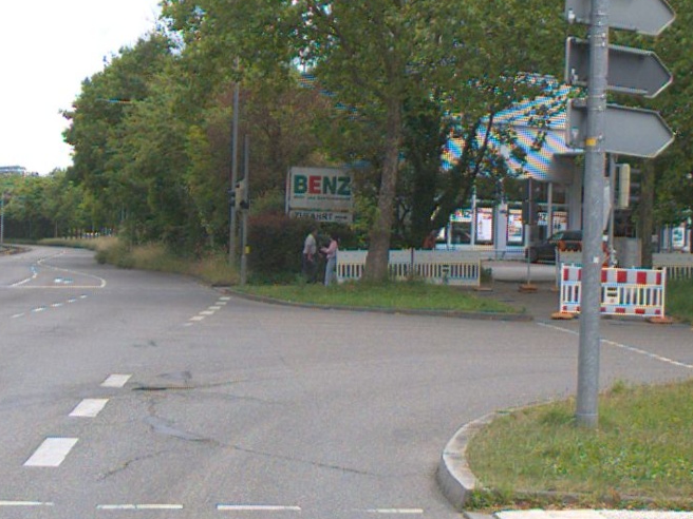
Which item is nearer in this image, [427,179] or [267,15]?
[267,15]

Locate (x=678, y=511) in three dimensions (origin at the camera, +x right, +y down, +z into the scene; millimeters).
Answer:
(1892, 1370, 9909)

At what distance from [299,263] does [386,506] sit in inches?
1685

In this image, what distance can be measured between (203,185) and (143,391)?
4187cm

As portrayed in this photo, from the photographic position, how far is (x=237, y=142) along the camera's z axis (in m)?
56.6

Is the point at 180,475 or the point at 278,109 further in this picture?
the point at 278,109

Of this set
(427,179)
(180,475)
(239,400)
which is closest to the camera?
(180,475)

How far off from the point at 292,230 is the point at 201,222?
51.5 ft

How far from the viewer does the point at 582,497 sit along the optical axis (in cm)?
1004

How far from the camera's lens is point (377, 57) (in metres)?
49.1

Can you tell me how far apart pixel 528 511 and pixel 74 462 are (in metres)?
3.30

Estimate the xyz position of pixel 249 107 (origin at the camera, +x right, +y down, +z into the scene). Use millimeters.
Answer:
(-2844, -4242, 49763)

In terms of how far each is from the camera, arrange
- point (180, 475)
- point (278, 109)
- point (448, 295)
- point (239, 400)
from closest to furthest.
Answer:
point (180, 475)
point (239, 400)
point (448, 295)
point (278, 109)

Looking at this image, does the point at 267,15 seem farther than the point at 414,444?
Yes

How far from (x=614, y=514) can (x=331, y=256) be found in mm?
39578

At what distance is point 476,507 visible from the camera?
1000 cm

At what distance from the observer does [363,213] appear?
52975 millimetres

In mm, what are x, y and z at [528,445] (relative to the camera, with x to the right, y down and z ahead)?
(1226, 1198, 11632)

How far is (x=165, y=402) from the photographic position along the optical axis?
15.8 meters

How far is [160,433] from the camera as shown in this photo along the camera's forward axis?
13352mm

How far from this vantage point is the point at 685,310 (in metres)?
37.1

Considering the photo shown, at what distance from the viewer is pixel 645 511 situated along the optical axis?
9.82 meters

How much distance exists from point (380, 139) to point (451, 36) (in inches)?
254
